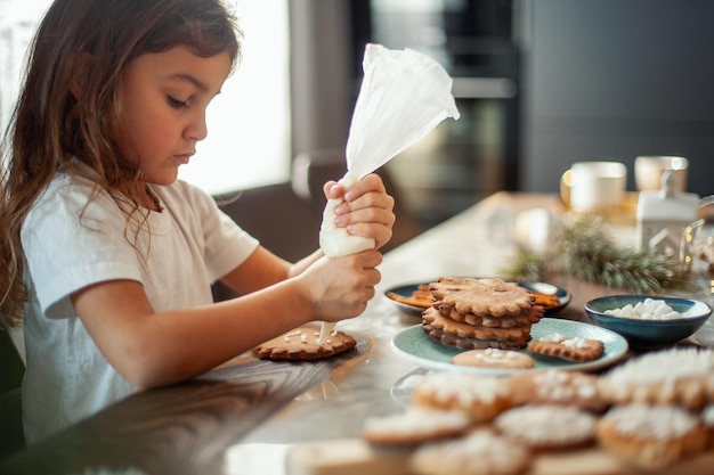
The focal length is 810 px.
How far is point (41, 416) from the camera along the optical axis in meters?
1.19

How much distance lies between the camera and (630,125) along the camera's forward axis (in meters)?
4.26

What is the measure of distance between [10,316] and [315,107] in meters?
3.23

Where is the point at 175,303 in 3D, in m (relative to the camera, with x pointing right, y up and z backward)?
(-0.29, -0.11, -1.29)

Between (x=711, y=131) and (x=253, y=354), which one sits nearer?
(x=253, y=354)

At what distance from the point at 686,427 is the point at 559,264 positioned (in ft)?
3.26

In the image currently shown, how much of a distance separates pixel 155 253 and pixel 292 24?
10.5ft

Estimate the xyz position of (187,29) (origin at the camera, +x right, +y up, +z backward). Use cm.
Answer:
(-24, 30, -115)

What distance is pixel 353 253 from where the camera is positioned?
105 centimetres

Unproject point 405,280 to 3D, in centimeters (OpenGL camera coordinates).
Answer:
(9, -8, -156)

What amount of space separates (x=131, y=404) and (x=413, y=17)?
3949 mm

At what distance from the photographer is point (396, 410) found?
2.69ft

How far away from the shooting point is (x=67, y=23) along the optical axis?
1.15 m

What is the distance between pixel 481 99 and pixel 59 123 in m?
3.51

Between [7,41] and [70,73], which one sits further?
[7,41]

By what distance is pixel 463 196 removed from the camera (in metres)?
4.63

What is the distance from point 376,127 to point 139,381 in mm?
419

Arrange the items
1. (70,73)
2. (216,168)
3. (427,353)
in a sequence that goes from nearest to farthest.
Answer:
(427,353)
(70,73)
(216,168)

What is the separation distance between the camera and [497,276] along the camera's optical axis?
155 centimetres

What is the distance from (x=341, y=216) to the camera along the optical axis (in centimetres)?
104

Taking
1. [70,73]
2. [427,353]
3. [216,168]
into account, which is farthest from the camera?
[216,168]

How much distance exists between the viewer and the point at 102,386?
1.16 meters

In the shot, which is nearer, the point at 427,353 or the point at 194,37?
the point at 427,353
